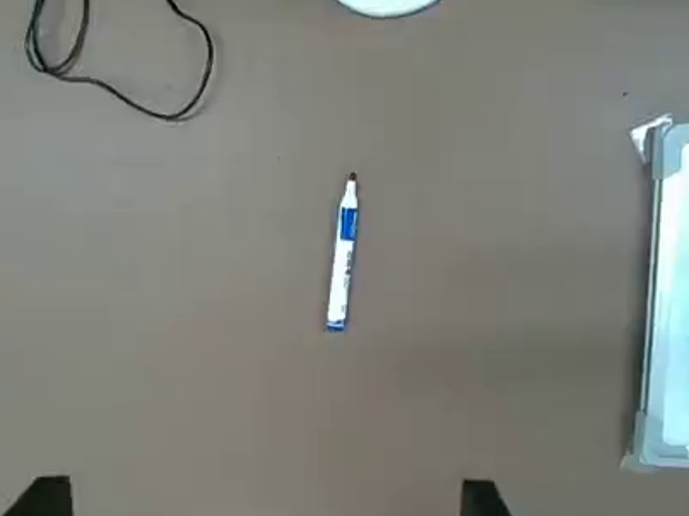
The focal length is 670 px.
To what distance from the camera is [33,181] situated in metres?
0.579

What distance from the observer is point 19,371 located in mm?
591

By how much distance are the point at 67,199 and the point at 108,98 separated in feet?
0.317

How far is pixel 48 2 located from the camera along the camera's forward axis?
1.859 feet

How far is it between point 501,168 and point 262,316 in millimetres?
246

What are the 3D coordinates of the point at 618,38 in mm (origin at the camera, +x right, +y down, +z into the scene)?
(230, -185, 574)

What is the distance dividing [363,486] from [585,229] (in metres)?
0.302

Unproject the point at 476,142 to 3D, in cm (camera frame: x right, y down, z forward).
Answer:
(11.2, -9.9, 58.0)

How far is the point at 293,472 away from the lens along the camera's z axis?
1.972ft

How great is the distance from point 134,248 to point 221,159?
0.366 ft

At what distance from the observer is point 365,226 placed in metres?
0.584

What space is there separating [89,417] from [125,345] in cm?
7.7

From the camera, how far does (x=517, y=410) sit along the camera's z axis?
0.599 meters

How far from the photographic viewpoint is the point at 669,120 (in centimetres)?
58.0

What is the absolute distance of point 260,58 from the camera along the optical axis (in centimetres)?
57.2

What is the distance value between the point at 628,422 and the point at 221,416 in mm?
365

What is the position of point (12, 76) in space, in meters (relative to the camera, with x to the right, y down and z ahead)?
(-0.293, -0.161, 0.571)

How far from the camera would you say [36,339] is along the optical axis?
23.20 inches
